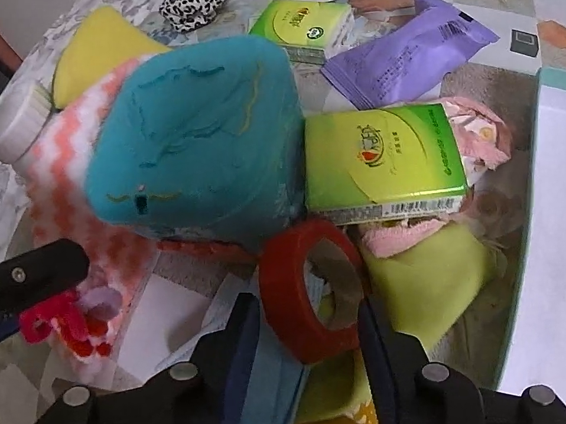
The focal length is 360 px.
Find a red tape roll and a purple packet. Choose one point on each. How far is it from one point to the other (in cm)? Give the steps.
Red tape roll: at (316, 240), depth: about 13.5 cm
Purple packet: at (394, 67), depth: about 18.7 cm
Offset across the image: about 10.1 cm
Depth offset = 18.7 - 13.5 = 5.2 cm
Distance = sqrt(offset across the image^2 + depth offset^2) = sqrt(10.1^2 + 5.2^2) = 11.4 cm
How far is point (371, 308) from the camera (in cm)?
10.4
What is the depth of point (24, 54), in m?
1.029
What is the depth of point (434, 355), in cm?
14.6
